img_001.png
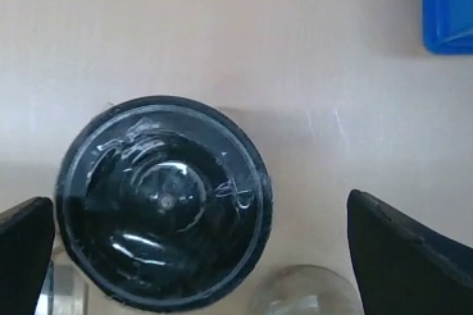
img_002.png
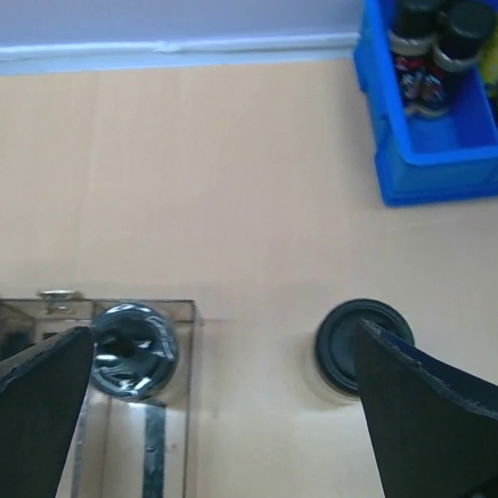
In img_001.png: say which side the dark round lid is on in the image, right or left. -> left
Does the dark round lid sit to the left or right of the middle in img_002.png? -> left
